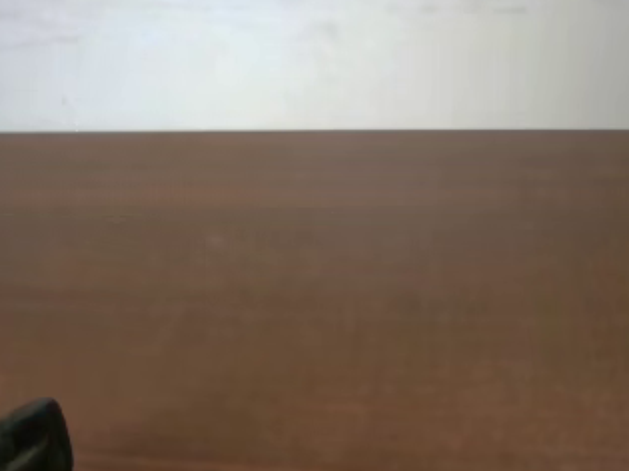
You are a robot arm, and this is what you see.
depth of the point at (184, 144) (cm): 63
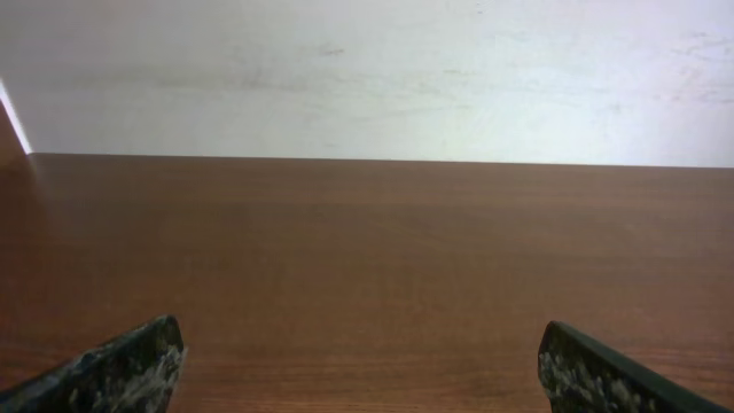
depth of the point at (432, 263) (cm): 40
